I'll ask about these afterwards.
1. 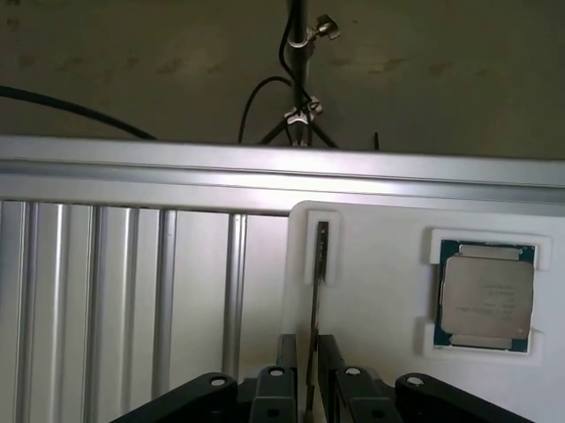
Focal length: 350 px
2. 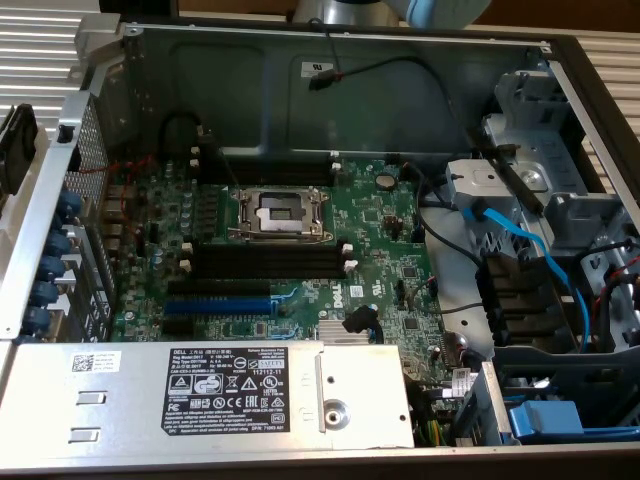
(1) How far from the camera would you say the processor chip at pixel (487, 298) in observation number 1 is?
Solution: about 6.5 inches
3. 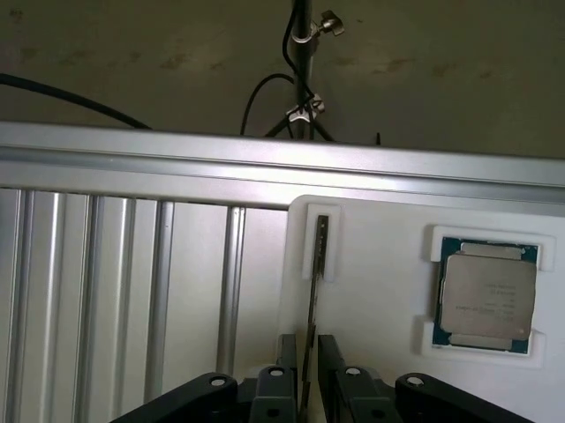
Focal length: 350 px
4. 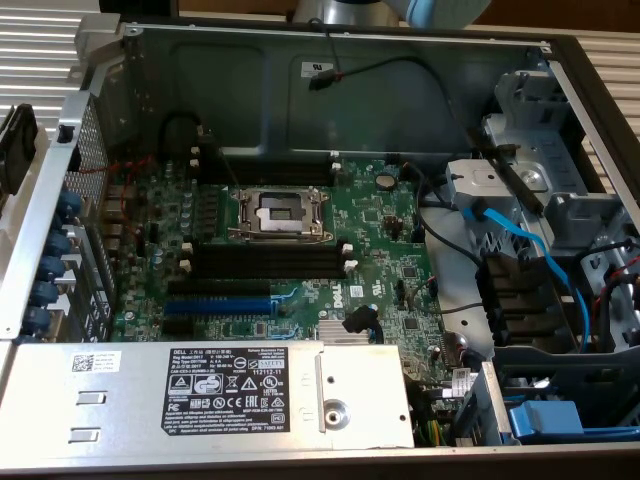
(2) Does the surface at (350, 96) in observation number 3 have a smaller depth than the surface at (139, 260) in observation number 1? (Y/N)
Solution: N
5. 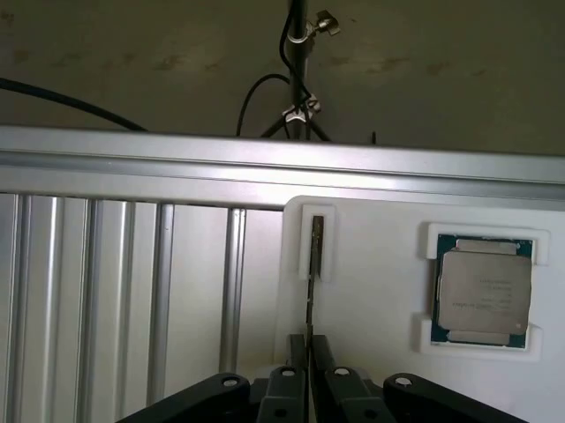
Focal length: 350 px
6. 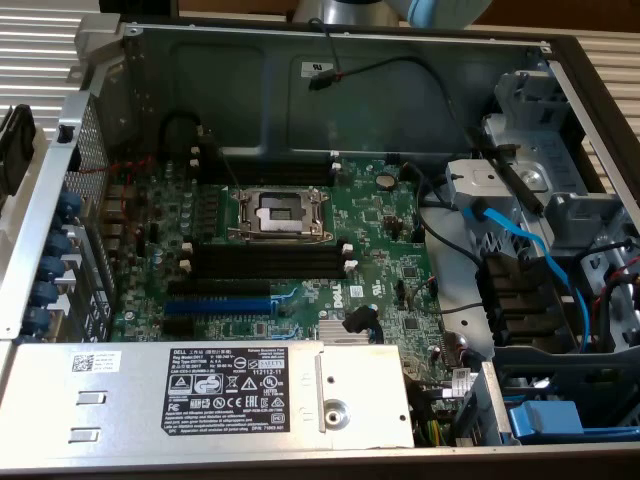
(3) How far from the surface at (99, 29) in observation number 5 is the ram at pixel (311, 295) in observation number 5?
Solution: about 49.4 inches
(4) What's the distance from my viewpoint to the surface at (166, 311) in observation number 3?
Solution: about 7.6 inches
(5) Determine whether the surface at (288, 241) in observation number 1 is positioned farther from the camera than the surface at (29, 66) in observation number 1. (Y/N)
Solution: N
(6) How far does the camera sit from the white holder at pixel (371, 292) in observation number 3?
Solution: about 7.1 inches
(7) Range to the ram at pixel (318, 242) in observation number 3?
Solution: about 6.2 inches
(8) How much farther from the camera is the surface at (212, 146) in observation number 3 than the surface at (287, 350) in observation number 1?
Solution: 2.4 inches
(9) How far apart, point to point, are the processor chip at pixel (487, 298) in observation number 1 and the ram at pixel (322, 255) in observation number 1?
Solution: about 3.3 inches
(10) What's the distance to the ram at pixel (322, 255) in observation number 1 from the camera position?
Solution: about 6.4 inches
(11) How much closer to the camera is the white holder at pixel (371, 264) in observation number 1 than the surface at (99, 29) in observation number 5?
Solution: 35.6 inches
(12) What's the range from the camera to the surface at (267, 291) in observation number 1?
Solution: about 7.6 inches
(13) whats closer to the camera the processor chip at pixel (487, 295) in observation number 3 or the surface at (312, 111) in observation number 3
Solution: the processor chip at pixel (487, 295) in observation number 3
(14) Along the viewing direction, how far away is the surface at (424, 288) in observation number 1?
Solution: about 7.1 inches
